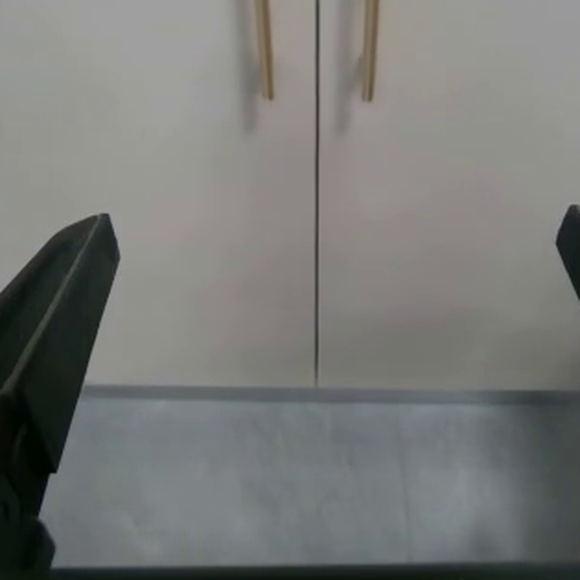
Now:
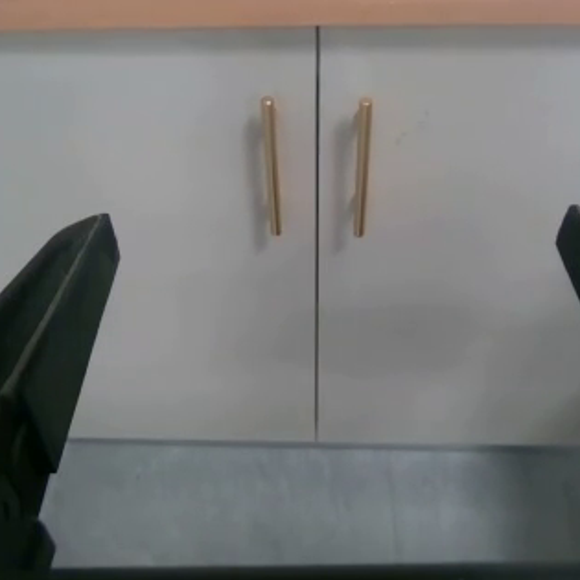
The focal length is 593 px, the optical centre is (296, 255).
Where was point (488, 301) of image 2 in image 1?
[517, 201]
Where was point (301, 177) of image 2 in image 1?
[298, 26]
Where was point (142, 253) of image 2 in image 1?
[113, 137]
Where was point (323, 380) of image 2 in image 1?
[324, 309]
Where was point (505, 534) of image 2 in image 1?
[525, 498]
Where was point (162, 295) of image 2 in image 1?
[138, 196]
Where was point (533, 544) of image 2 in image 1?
[559, 505]
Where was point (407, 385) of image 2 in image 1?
[420, 316]
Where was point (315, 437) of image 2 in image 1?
[315, 382]
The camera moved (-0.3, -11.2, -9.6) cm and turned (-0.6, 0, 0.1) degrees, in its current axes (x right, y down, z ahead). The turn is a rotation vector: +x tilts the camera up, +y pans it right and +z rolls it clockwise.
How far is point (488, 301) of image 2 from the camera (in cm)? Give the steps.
In image 1: (517, 201)
Lens distortion: small
With the camera's turn undone = (517, 201) rotated by (0.6, 0, -0.1) degrees = (517, 194)
Parallax in y = 194 - 301 = -107 px
Pixels from centre = 194 - 255 = -61 px
Depth = (focal length · move down - pixels from centre · move ahead) / parallax = (593 · (-11.2) - (-61) · (-9.6)) / (-107) = (-6641.6 - 585.6) / (-107) = -7227.2 / (-107) = 67.5 cm
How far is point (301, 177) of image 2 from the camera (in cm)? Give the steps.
In image 1: (298, 26)
Lens distortion: small
With the camera's turn undone = (298, 26) rotated by (0.6, 0, -0.1) degrees = (298, 19)
Parallax in y = 19 - 177 = -158 px
Pixels from centre = 19 - 255 = -236 px
Depth = (focal length · move down - pixels from centre · move ahead) / parallax = (593 · (-11.2) - (-236) · (-9.6)) / (-158) = (-6641.6 - 2265.6) / (-158) = -8907.2 / (-158) = 56.4 cm
